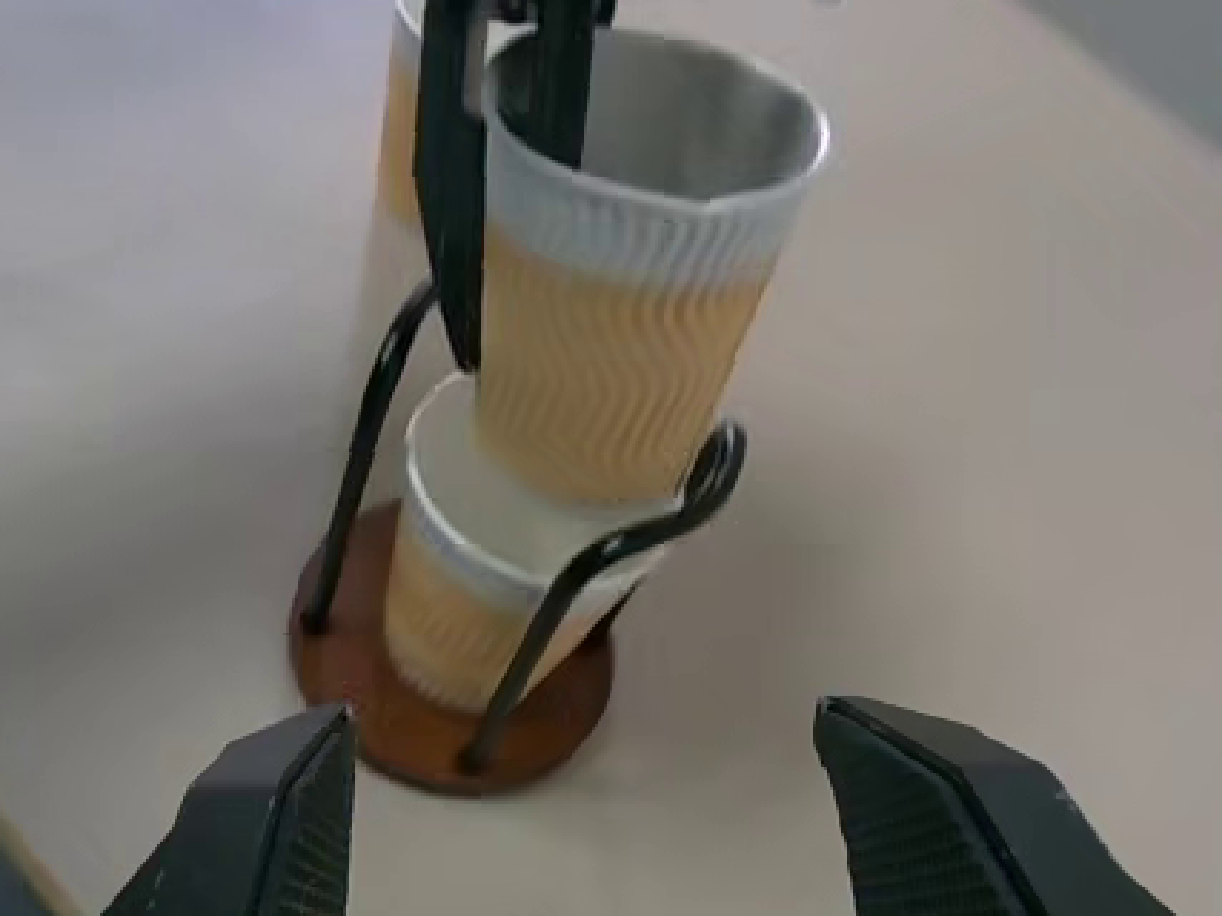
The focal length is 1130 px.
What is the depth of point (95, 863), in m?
0.304
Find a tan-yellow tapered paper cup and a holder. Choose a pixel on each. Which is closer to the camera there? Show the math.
Tan-yellow tapered paper cup: at (631, 261), depth ≈ 21.9 cm
Holder: at (427, 745), depth ≈ 34.0 cm
Comparison: 21.9 < 34.0
Closer: tan-yellow tapered paper cup
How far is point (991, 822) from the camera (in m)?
0.074
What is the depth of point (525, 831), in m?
0.340
